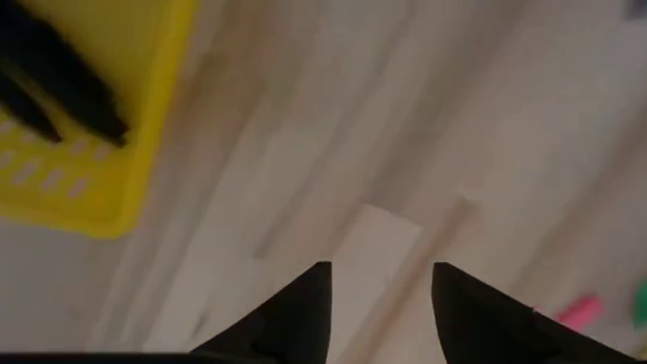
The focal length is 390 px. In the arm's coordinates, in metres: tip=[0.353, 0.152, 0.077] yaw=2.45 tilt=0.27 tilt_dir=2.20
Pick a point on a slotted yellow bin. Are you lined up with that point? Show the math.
Slotted yellow bin: at (54, 141)
Where the gripper would land: (328, 185)
Offset right in the picture ≈ -0.099 m
Offset up in the picture ≈ 0.033 m
Picture right, in the arm's axes = (cos(yaw), sin(yaw)) = (cos(2.45), sin(2.45)) = (-0.770, 0.638)
Picture up, in the arm's axes = (-sin(yaw), cos(yaw)) = (-0.638, -0.770)
Move = offset right × picture right + offset up × picture up = -0.099 × (-0.770, 0.638) + 0.033 × (-0.638, -0.770) = (0.055, -0.089) m
Target = tip + move = (0.353, 0.152) + (0.055, -0.089) = (0.408, 0.063) m
Distance to move = √(0.055² + (-0.089)²) = 0.105 m
Lined up (within 0.02 m)? 0.105 ≥ 0.02, so no
